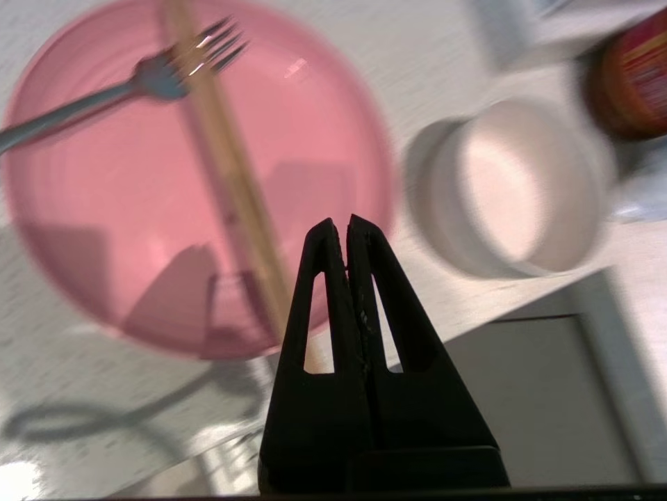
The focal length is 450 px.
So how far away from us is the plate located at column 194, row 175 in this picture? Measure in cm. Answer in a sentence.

The plate located at column 194, row 175 sits 26.0 centimetres from the camera.

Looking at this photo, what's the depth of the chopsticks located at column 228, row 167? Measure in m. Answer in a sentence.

The distance from the camera to the chopsticks located at column 228, row 167 is 0.254 metres.

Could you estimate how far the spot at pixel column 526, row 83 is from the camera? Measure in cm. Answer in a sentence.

The spot at pixel column 526, row 83 appears at a camera distance of 37.5 centimetres.

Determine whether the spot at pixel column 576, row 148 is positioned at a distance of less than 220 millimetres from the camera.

No.

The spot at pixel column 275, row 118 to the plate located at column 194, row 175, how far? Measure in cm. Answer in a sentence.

Taking depth into account, the spot at pixel column 275, row 118 and the plate located at column 194, row 175 are 6.5 centimetres apart.

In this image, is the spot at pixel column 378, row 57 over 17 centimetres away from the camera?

Yes.

